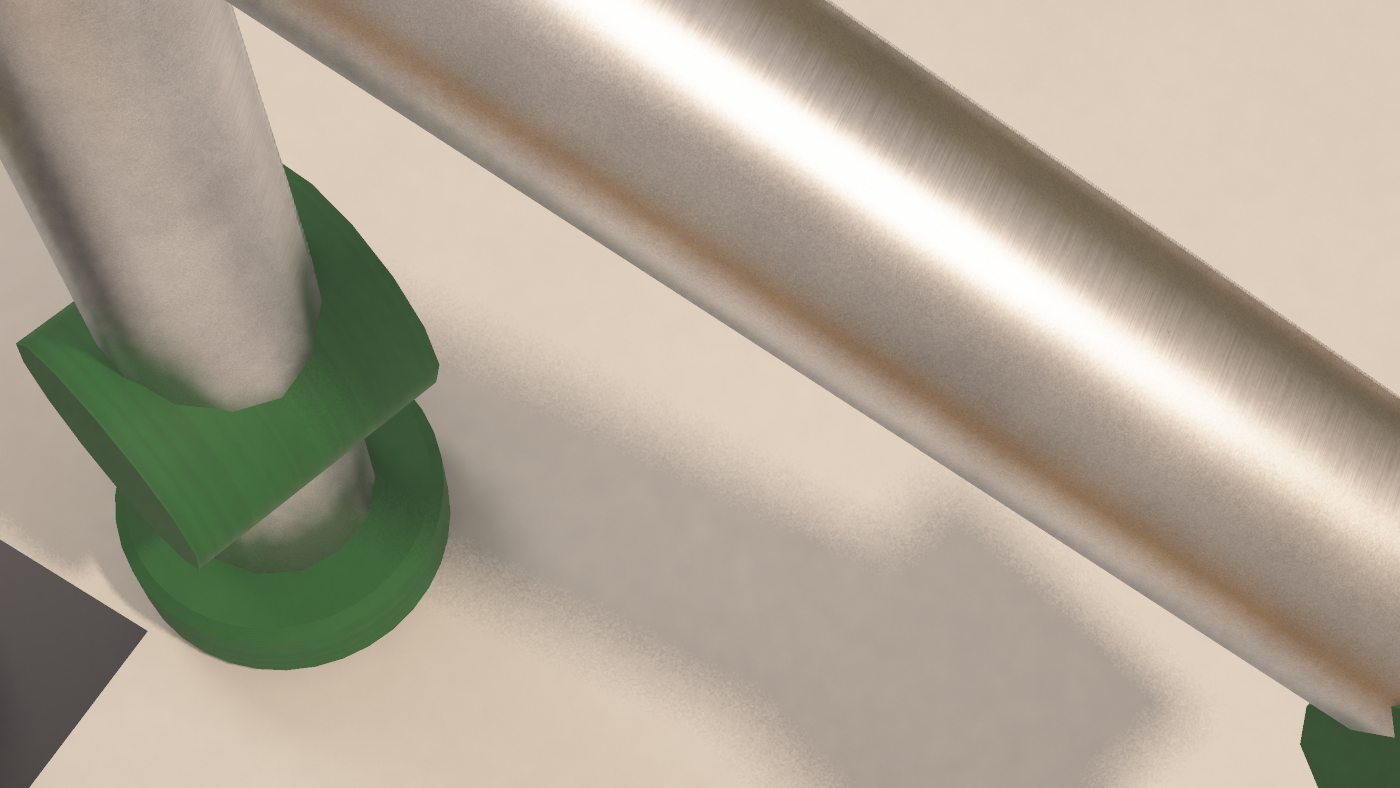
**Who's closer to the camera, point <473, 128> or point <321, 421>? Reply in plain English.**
Point <473, 128> is closer to the camera.

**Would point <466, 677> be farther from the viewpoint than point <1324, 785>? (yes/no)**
Yes.

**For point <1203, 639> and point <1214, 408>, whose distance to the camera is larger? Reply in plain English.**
point <1203, 639>

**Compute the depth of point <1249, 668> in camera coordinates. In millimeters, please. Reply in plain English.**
I'd say 781 mm.

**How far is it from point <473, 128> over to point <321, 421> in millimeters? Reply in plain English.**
Approximately 251 mm.

